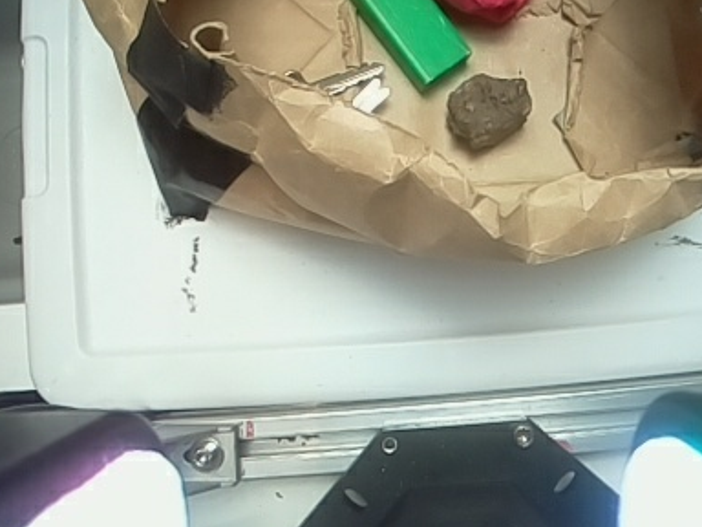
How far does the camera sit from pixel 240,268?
Pixel 240,268 is at a depth of 0.289 meters.

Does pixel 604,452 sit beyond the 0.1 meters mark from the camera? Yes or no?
yes

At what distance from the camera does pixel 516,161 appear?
Pixel 516,161 is at a depth of 0.282 meters.

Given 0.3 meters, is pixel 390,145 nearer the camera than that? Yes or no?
yes

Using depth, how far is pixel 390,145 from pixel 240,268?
Straight-line distance, pixel 390,145 to pixel 240,268: 0.136 meters.

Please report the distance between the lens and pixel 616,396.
The range from the camera to pixel 616,396 is 0.276 meters.

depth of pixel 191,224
Pixel 191,224 appears at a camera distance of 0.291 meters.

